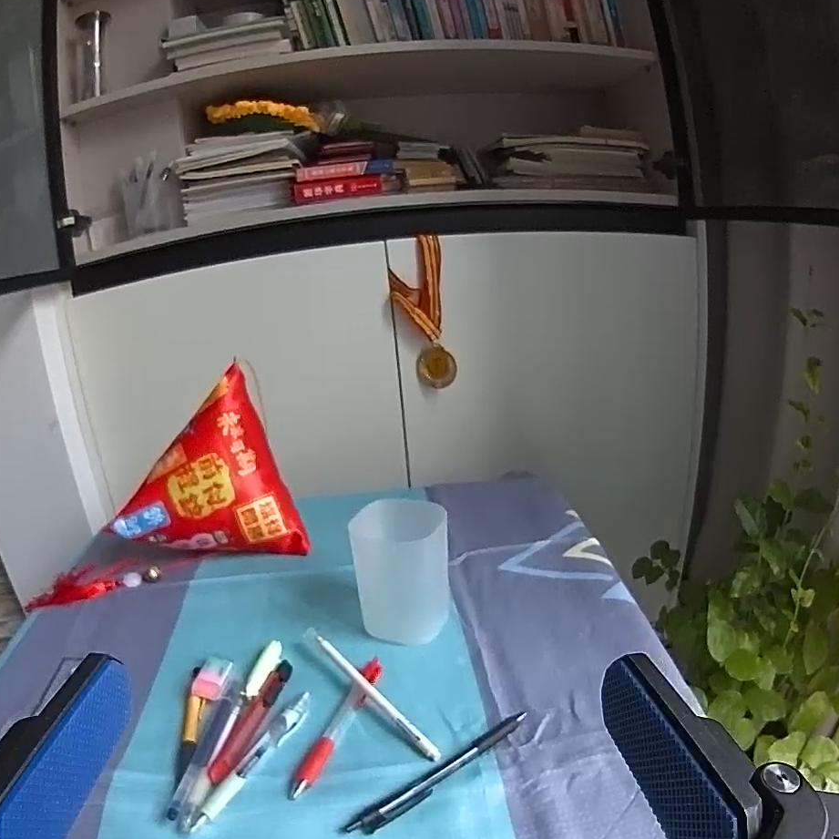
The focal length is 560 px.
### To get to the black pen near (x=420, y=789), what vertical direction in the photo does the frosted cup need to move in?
down

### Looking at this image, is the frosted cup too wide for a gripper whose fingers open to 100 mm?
no

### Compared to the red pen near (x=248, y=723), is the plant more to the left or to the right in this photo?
right

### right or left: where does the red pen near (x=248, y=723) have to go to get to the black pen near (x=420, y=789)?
right

